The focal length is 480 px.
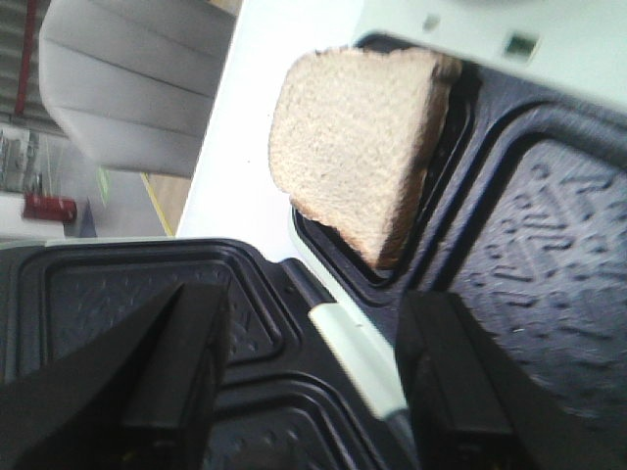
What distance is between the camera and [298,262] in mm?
319

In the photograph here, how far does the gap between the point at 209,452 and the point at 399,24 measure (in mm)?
233

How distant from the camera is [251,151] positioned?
532mm

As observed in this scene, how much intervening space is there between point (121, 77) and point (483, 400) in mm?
1342

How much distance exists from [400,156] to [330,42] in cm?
22.6

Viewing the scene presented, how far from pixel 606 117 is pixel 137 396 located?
176mm

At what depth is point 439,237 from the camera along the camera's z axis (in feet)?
0.77

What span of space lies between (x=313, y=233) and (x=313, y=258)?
0.02 metres

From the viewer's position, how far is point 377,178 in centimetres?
25.5

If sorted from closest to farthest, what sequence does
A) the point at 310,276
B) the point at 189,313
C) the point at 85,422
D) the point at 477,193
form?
1. the point at 85,422
2. the point at 189,313
3. the point at 477,193
4. the point at 310,276

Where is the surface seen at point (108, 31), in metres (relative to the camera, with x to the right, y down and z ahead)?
(-0.501, -0.441, 1.177)

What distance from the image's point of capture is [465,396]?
79 millimetres

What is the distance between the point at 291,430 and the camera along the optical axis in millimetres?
216

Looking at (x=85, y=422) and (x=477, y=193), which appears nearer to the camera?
(x=85, y=422)

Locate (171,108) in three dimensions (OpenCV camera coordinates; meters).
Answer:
(-0.388, -0.286, 1.314)

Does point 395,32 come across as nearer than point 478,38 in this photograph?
No

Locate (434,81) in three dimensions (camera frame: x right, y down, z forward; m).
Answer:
(0.057, -0.062, 0.229)

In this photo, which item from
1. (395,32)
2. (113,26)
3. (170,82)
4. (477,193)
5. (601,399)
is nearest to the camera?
(601,399)

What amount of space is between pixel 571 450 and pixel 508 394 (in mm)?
13

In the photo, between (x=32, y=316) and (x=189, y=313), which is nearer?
(x=189, y=313)

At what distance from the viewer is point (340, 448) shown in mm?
212

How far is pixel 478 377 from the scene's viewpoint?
83mm

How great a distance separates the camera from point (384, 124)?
25.2 centimetres
